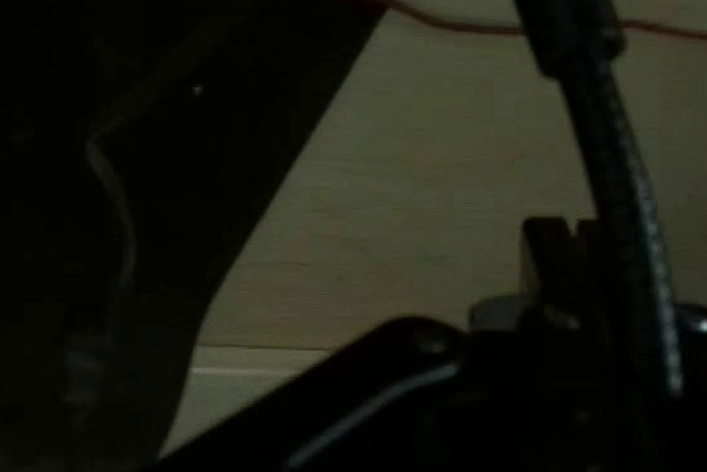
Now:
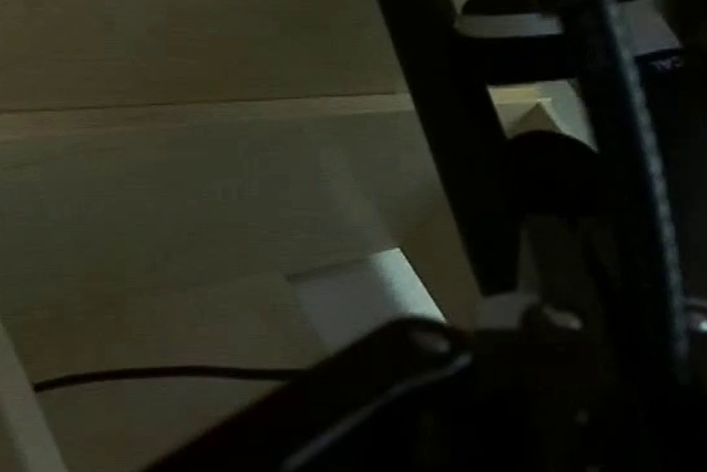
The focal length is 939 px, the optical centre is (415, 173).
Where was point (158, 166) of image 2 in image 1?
hidden
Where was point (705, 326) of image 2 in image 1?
on the gripper
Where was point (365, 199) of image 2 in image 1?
out of view
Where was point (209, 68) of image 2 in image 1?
hidden
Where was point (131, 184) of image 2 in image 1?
hidden
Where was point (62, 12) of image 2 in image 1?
[504, 266]
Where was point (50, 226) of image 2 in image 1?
hidden
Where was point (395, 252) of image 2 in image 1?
out of view
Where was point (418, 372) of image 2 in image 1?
on the gripper
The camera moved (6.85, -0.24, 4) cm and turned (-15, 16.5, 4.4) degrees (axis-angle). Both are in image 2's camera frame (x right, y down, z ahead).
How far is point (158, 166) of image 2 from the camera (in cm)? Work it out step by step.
In image 1: hidden, so can't triangulate
Depth ≈ 59.8 cm
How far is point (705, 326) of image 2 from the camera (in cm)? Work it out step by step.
In image 1: it moves with the camera, so can't triangulate
Depth ≈ 12.8 cm
